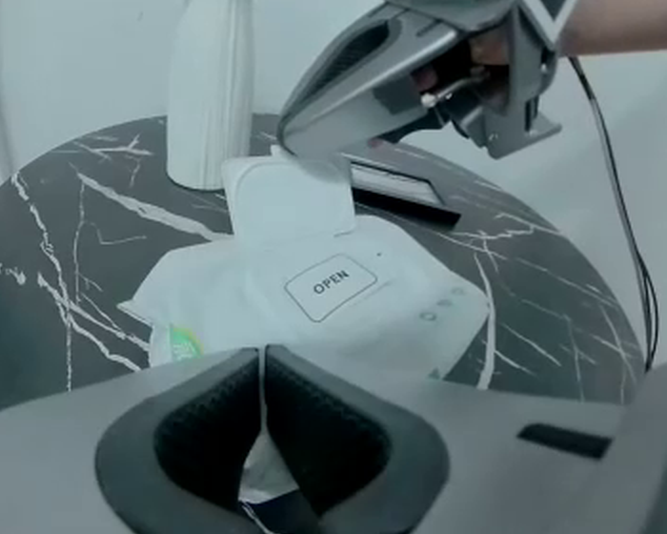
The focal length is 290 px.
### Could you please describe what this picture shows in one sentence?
A pack of wipes with its lid raised lies on a round, dark marble-patterned table beside a white ribbed vase, with a hand-held gripper reaching over it and another gripper's jaws in the foreground.

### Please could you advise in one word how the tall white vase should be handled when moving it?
Carefully

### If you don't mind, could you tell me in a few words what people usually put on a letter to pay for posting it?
A postage stamp.

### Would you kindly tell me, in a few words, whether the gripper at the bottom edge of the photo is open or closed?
Closed, with its tips together.

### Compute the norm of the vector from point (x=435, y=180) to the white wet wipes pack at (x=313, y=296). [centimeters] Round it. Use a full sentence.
The distance of point (x=435, y=180) from the white wet wipes pack at (x=313, y=296) is about 43 centimetres.

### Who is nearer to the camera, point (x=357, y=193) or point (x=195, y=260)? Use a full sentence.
Point (x=357, y=193) and point (x=195, y=260) differ in depth, and the closer of them is point (x=195, y=260).

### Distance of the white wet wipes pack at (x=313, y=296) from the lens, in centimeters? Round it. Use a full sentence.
As far as I can tell, the white wet wipes pack at (x=313, y=296) is 14 centimetres from the camera.

